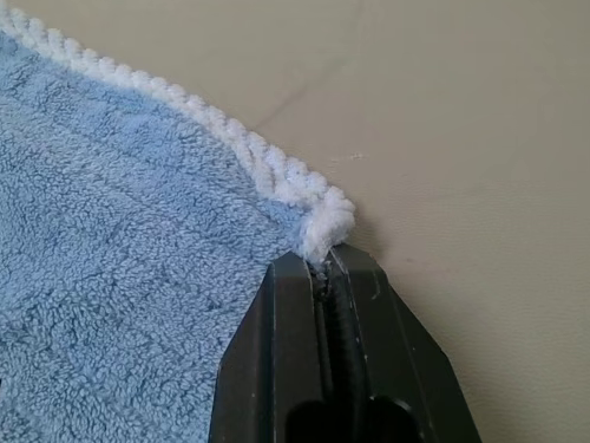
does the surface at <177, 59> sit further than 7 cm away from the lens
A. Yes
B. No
A

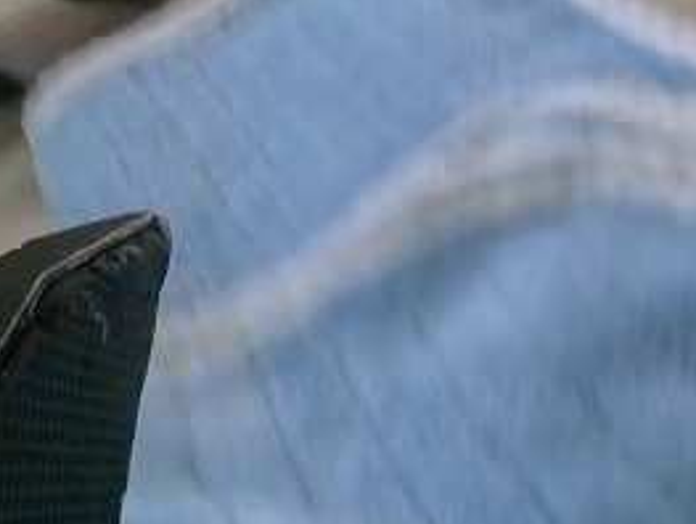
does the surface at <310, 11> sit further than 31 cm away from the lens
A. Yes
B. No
B

